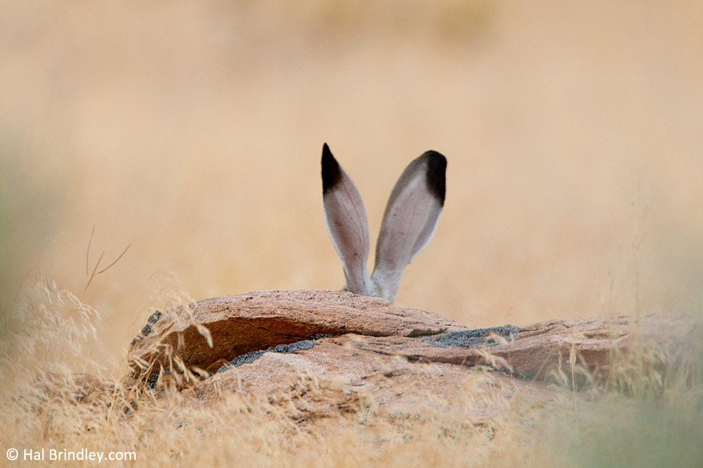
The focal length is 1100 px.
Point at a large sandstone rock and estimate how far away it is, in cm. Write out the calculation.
Position in the image: (374, 357)
Endpoints: (129, 353), (669, 353)
Apparent size = 669 - 129 = 540 px
Real size ≈ 46.0 cm
Depth = focal length · real size / apparent size = 1100 · 46.0 / 540 = 93.7 cm
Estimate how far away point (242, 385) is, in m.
0.91
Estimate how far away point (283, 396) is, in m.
0.89
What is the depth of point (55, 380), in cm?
96.3
